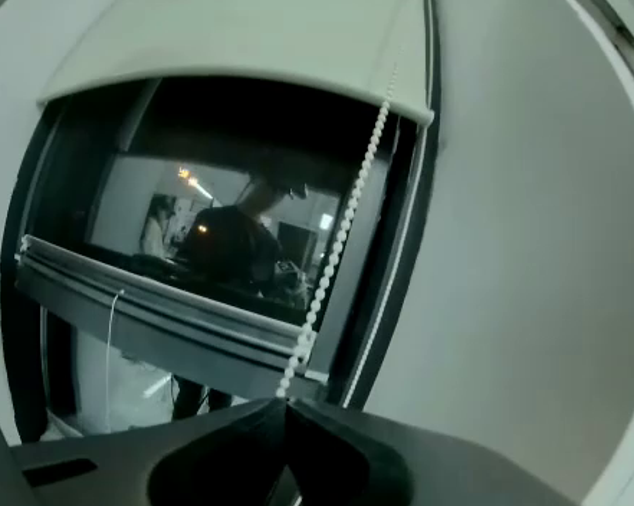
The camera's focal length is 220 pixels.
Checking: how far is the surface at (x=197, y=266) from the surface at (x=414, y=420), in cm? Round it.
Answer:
34 cm
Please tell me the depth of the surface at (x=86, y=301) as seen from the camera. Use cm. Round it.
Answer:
25 cm
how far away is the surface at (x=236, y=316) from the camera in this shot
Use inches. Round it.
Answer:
11 in
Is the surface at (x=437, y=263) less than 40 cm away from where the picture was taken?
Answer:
yep
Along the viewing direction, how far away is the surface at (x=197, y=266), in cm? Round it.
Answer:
30 cm
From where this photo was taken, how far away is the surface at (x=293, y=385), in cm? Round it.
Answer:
29 cm
